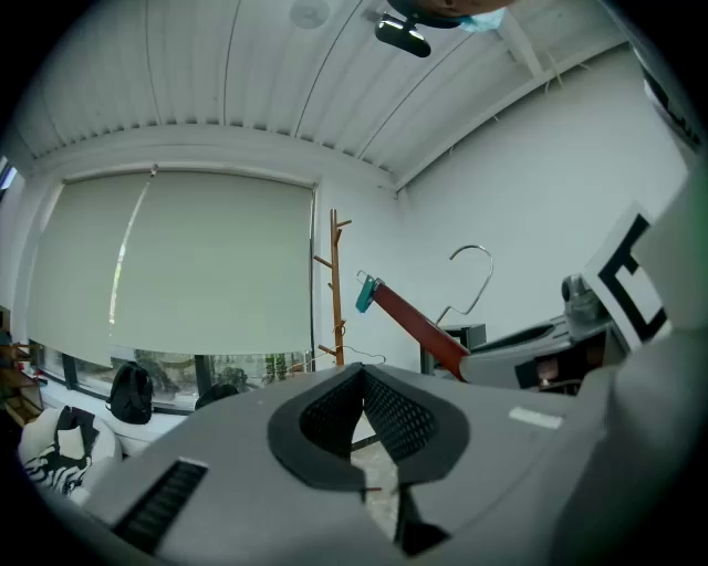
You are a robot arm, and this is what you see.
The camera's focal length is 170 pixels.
[request] What's the camera's distance to the spot at (218,191) in metres?
[reply] 1.17 m
[request] The spot at (314,171) nearer to the lens than the spot at (492,171)? (Y/N)
[reply] N
[request] Need the farther of the spot at (344,338) and the spot at (414,223) from the camera.
[reply] The spot at (414,223)
[request] For this photo, is the spot at (250,197) or the spot at (299,416) closer to the camera?
[reply] The spot at (299,416)
[request] need distance the spot at (218,191) to the spot at (492,171)
Use metres.
[reply] 2.45 m
